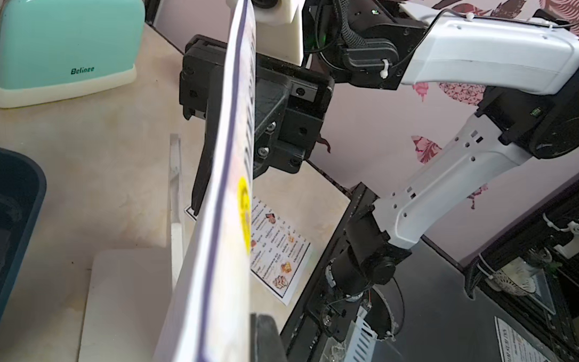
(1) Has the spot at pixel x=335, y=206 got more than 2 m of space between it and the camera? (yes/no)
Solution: No.
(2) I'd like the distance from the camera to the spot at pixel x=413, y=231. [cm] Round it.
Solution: From where the picture was taken, the spot at pixel x=413, y=231 is about 54 cm away.
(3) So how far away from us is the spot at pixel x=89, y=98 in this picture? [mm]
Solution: The camera sees the spot at pixel x=89, y=98 at a depth of 601 mm.
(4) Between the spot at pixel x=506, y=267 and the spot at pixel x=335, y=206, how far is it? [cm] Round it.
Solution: The distance from the spot at pixel x=335, y=206 to the spot at pixel x=506, y=267 is 39 cm.
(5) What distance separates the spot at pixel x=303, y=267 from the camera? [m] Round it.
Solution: In camera coordinates, the spot at pixel x=303, y=267 has a depth of 0.63 m.
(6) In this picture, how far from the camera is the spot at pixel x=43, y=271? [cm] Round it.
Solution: The camera is separated from the spot at pixel x=43, y=271 by 40 cm.
